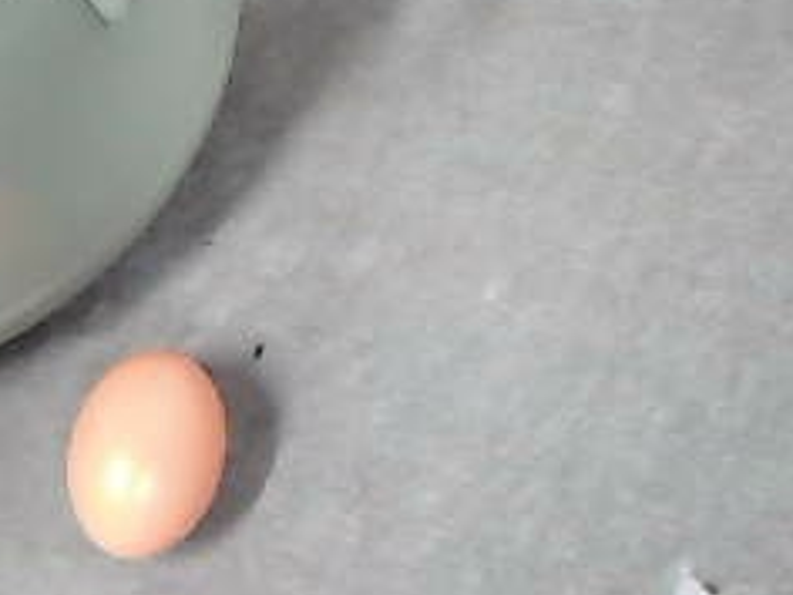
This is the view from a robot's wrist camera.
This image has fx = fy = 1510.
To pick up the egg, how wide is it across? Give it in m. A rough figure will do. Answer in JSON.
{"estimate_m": 0.04}
